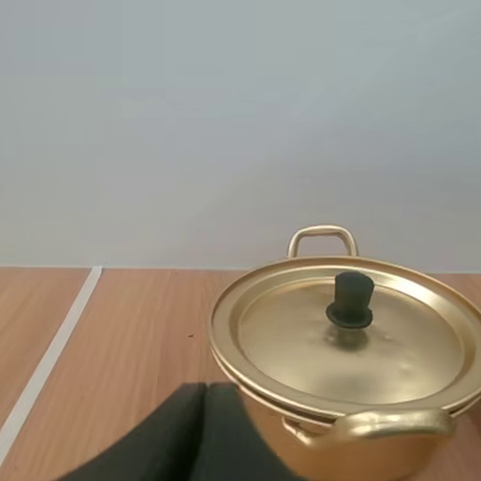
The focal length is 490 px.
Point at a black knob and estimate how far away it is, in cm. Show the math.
Pixel: (351, 300)
Edge pixels: (347, 328), (353, 271)
Size in pixels = √((353 - 347)² + (328 - 271)²) = 57 px
Physical size ≈ 3.4 cm
Depth = focal length · physical size / size in pixels = 490 · 3.4 / 57 = 29.2 cm
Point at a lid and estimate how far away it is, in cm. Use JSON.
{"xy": [406, 352], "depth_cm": 27.0}
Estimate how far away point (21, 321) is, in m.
0.410
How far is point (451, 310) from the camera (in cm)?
31.0
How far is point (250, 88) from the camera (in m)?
0.411
